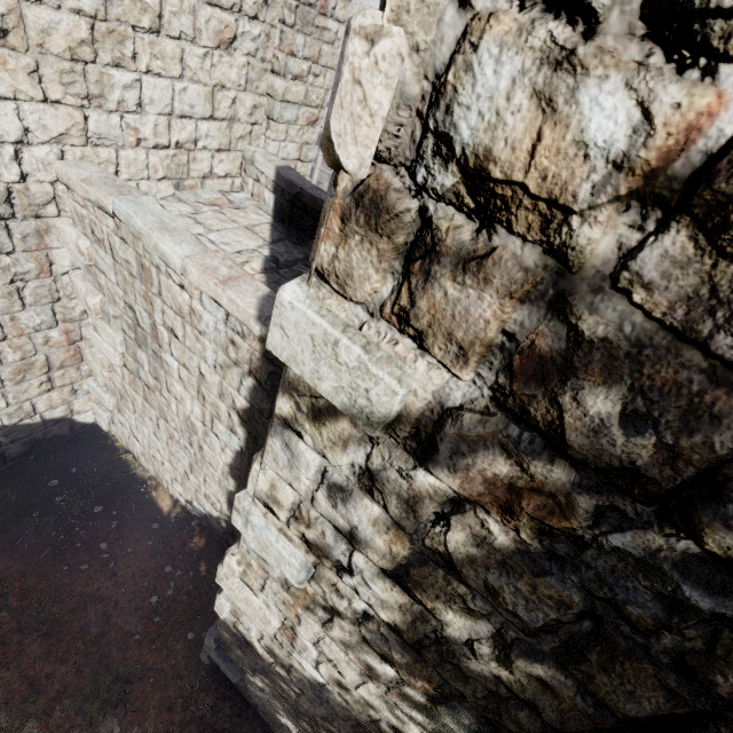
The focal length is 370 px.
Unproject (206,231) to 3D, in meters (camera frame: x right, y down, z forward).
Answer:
(-2.54, -2.14, 5.82)

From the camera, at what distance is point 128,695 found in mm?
5293

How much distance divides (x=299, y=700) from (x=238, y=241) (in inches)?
239

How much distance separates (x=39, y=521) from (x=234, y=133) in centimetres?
780

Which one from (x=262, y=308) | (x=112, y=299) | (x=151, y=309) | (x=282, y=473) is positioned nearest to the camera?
(x=282, y=473)

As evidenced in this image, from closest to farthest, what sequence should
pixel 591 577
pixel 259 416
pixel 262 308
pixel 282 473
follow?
pixel 591 577
pixel 282 473
pixel 262 308
pixel 259 416

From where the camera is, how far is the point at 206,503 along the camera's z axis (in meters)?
6.70

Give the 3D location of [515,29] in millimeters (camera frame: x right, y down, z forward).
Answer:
(302, -681, 740)

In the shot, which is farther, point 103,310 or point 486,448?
point 103,310

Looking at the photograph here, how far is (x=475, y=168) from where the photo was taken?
0.88m

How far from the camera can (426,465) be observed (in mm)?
1392

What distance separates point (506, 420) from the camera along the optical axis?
1122 millimetres

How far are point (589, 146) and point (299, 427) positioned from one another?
1473 mm

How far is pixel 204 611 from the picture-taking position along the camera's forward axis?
6.35 metres

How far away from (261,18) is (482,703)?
8.38m

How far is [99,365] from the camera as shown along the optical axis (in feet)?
21.2

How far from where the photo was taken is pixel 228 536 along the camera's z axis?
22.3 feet

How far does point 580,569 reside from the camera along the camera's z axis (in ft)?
3.94

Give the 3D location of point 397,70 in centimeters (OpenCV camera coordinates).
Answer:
(8, -71, 88)

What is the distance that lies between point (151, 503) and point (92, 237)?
5.19m

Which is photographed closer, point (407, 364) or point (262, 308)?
point (407, 364)

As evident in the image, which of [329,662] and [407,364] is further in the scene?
[329,662]

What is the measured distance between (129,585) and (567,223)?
822 centimetres
